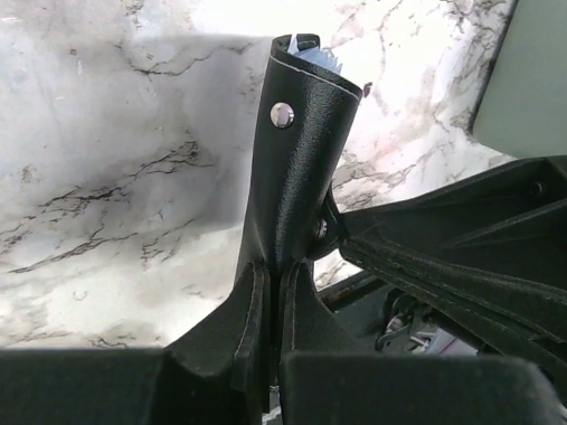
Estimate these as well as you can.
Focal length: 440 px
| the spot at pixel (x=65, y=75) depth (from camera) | 14.9 centimeters |
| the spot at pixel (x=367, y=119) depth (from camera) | 27.3 centimeters |
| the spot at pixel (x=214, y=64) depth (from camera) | 18.5 centimeters |
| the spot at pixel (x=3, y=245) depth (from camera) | 15.7 centimeters |
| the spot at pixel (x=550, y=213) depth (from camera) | 14.2 centimeters |
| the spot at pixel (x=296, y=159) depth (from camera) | 12.1 centimeters |
